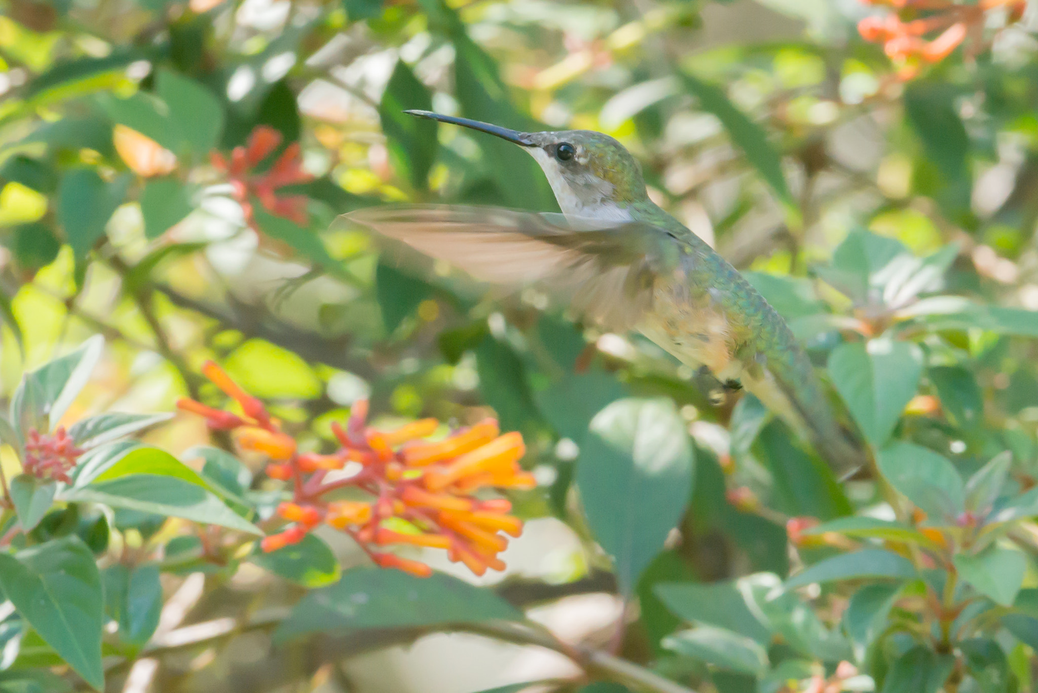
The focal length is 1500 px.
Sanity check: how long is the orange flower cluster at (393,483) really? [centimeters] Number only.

5.4

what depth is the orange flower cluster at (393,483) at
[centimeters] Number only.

22.3

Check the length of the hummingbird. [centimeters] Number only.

9.2

